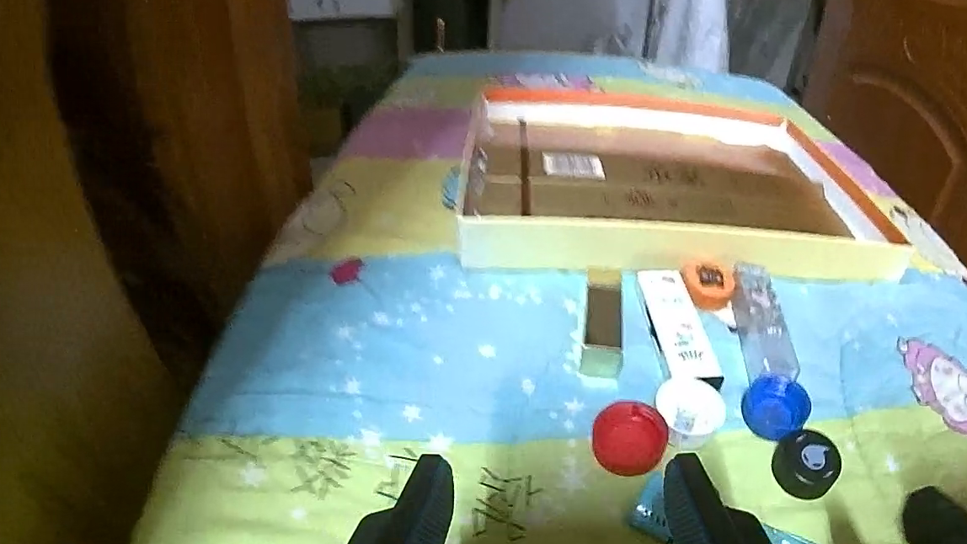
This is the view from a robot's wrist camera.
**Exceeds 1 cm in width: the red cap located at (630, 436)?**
Yes

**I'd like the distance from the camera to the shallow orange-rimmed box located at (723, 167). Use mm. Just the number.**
398

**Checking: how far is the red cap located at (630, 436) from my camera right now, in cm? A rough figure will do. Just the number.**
20

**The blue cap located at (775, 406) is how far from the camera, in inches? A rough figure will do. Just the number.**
8

